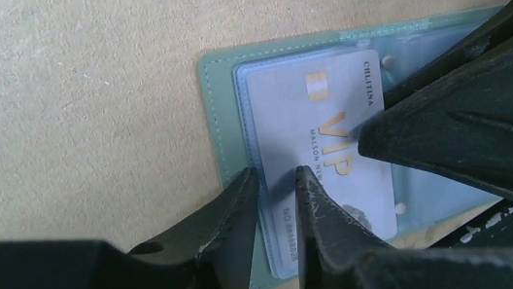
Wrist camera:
Which direction, left or right, aligns the end effector with the pale credit card?
a) right
b) left
a
how far till the fingertips are even with the pale credit card
a) 2.4 cm
b) 3.5 cm
c) 5.2 cm
a
